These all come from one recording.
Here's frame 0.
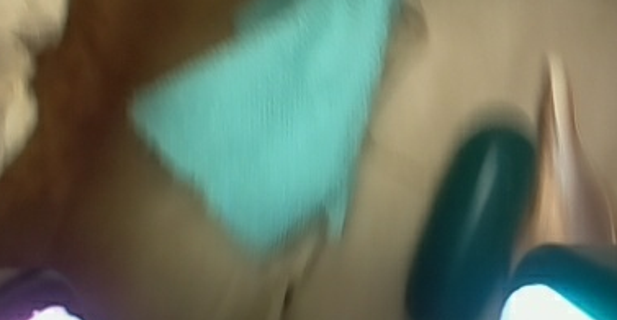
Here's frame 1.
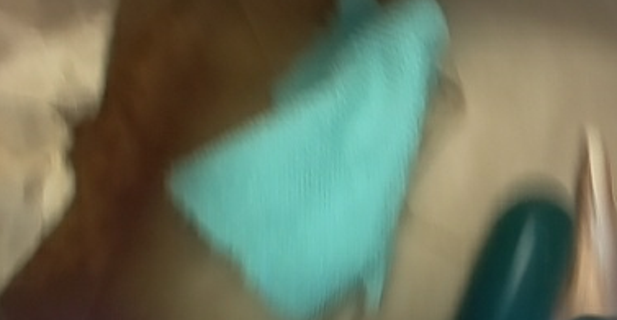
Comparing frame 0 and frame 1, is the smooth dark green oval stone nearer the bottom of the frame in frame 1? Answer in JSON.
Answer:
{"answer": "yes"}
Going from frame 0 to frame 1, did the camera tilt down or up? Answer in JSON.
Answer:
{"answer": "up"}
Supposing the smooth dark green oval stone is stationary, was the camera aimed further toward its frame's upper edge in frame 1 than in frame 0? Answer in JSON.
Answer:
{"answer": "yes"}
